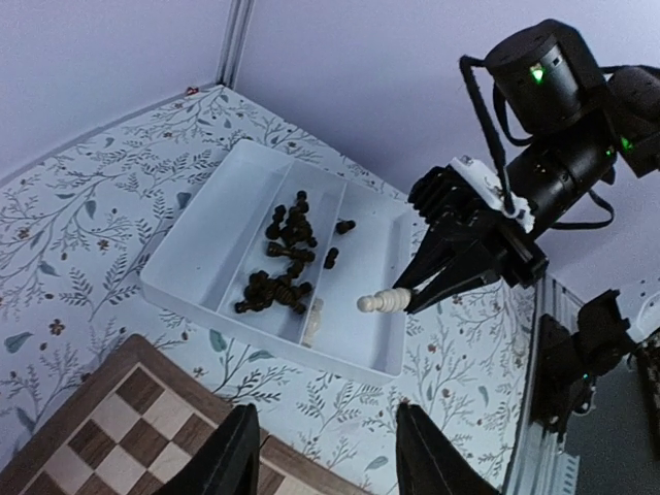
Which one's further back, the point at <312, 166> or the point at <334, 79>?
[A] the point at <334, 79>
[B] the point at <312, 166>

A

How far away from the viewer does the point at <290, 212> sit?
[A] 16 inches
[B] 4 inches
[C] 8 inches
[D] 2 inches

A

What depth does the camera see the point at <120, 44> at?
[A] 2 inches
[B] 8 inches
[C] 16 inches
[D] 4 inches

C

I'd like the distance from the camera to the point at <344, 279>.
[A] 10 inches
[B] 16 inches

B

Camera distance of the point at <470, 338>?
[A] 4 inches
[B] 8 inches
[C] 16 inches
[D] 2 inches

C

